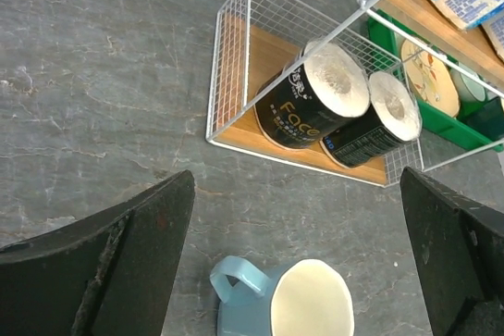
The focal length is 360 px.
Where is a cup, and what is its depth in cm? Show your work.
Location: (292, 308)
Opposite edges: (220, 305), (351, 305)
Apparent size = 351 - 220 = 131 px
Physical size: about 11.5 cm
Depth = focal length * physical size / apparent size = 360 * 11.5 / 131 = 31.6 cm
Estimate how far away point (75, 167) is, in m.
0.31
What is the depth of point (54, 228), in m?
0.29
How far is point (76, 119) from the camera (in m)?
0.33
